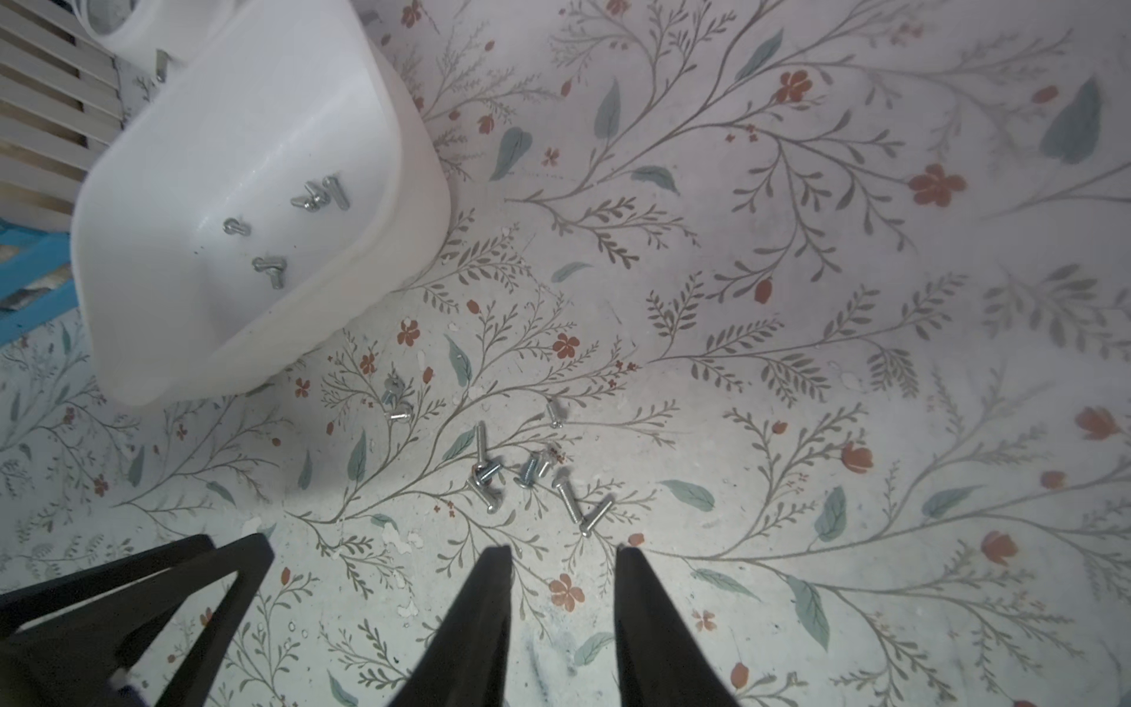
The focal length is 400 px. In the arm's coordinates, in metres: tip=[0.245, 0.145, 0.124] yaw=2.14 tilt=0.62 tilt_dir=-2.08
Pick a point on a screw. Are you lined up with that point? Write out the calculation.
Screw: at (607, 504)
Going straight down, the gripper lands at: (634, 469)
Error right in the picture ≈ -0.013 m
Error up in the picture ≈ -0.017 m
Picture right, in the arm's axes = (cos(yaw), sin(yaw)) = (cos(2.14), sin(2.14)) = (-0.539, 0.842)
Picture up, in the arm's axes = (-sin(yaw), cos(yaw)) = (-0.842, -0.539)
Move = error right · picture right + error up · picture up = -0.013 · (-0.539, 0.842) + (-0.017) · (-0.842, -0.539) = (0.021, -0.002) m
Goal = tip + move = (0.245, 0.145) + (0.021, -0.002) = (0.266, 0.143) m
Length of the move = √(0.021² + (-0.002)²) = 0.021 m
Lined up (within 0.02 m)? 0.021 ≥ 0.02, so no
